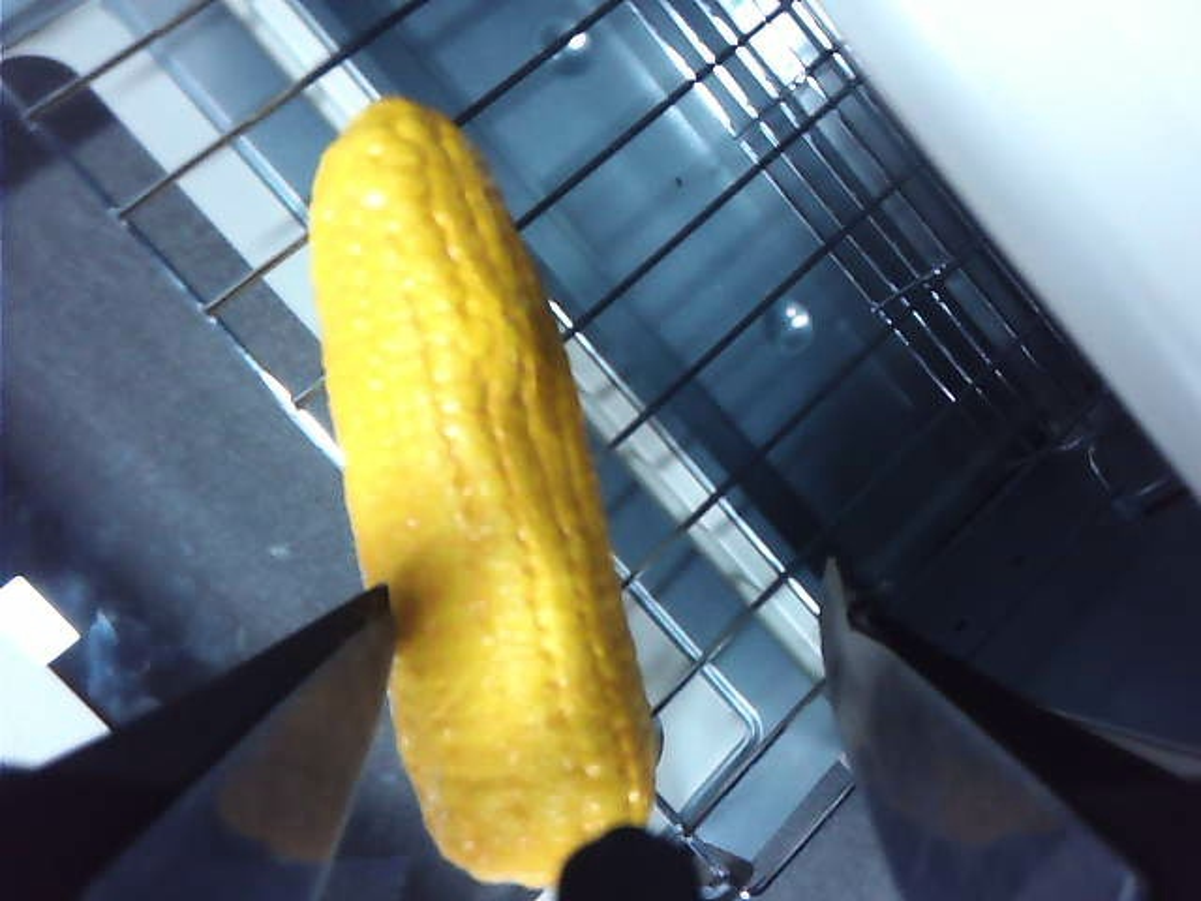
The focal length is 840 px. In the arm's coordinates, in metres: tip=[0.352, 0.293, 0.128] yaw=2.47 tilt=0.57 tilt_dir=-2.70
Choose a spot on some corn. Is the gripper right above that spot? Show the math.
Corn: at (477, 565)
Going straight down, the gripper lands at: (501, 586)
Gap right in the picture ≈ -0.023 m
Gap up in the picture ≈ 0.007 m
Picture right, in the arm's axes = (cos(yaw), sin(yaw)) = (cos(2.47), sin(2.47)) = (-0.783, 0.622)
Picture up, in the arm's axes = (-sin(yaw), cos(yaw)) = (-0.622, -0.783)
Move = gap right × picture right + gap up × picture up = -0.023 × (-0.783, 0.622) + 0.007 × (-0.622, -0.783) = (0.014, -0.020) m
Target = tip + move = (0.352, 0.293) + (0.014, -0.020) = (0.366, 0.273) m
Distance to move = √(0.014² + (-0.020)²) = 0.024 m
Lined up (within 0.02 m)? 0.024 ≥ 0.02, so no
